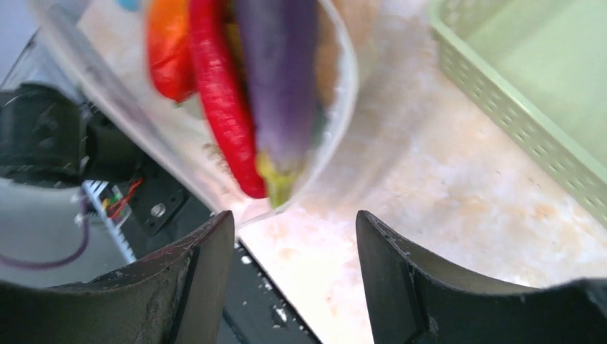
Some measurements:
Along the line the hand is pointing, how far ahead of the fingertips does the red chili near 215,73 lie?
(A) 10.9 centimetres (B) 7.1 centimetres (C) 4.7 centimetres (D) 16.5 centimetres
(B) 7.1 centimetres
fingertips to the eggplant near 277,21 under 5 centimetres?
(A) No (B) Yes
(A) No
In which lateral direction, left or right, does the red chili near 215,73 sit relative to the gripper?
(A) left (B) right
(A) left
